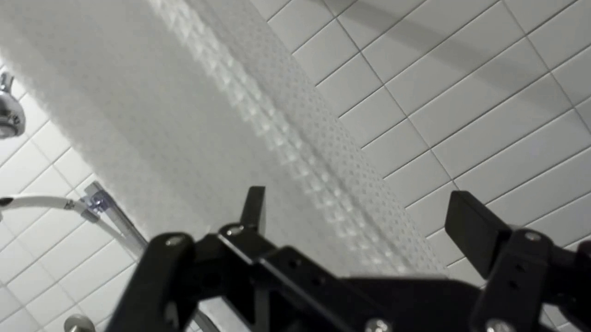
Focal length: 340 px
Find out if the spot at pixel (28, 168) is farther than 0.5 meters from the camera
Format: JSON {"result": true}
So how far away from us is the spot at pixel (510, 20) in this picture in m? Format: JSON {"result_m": 0.643}
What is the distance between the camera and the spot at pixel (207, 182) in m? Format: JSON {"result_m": 0.219}
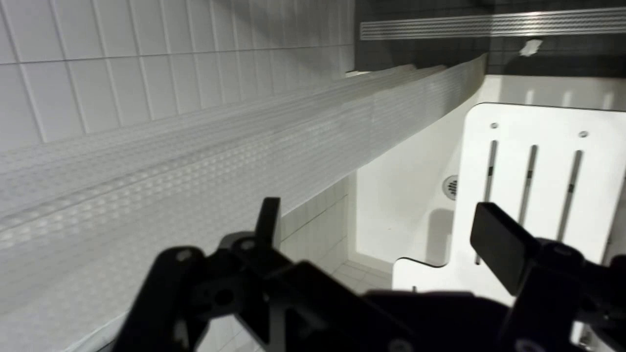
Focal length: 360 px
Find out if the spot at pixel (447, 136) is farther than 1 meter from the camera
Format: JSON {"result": true}
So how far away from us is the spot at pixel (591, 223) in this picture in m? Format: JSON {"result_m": 0.862}
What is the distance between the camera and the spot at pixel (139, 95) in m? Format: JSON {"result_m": 0.852}
